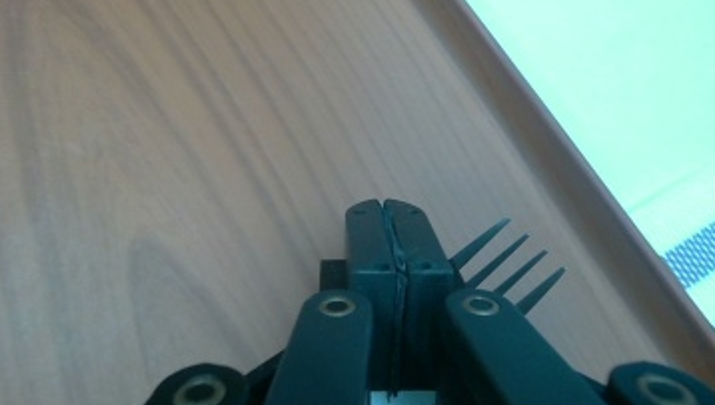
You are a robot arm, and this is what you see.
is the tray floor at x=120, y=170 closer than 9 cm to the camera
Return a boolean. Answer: False
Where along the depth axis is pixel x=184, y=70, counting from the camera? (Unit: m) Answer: 0.135 m
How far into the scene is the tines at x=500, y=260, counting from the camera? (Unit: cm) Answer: 12.2 cm
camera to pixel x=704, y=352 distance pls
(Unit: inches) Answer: 4.6 in
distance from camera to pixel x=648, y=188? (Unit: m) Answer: 0.140 m
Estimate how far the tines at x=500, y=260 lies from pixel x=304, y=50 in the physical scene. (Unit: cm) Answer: 8.9 cm
